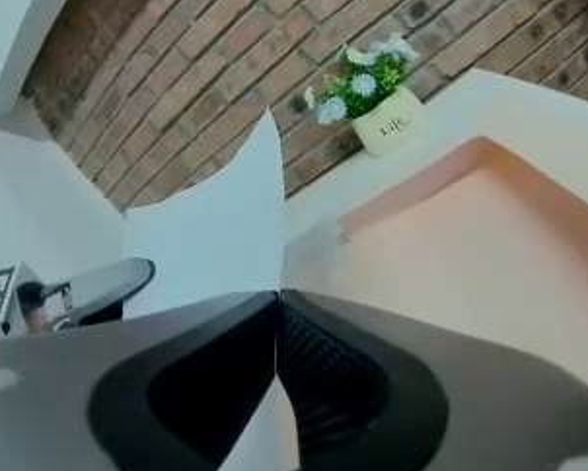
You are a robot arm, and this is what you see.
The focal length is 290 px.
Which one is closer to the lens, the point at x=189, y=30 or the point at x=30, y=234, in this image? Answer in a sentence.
It's the point at x=189, y=30.
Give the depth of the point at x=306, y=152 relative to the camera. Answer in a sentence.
That's 586 mm.
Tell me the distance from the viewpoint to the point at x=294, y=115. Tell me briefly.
About 542 mm from the camera.
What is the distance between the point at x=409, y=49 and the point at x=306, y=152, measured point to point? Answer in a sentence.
They're about 284 mm apart.
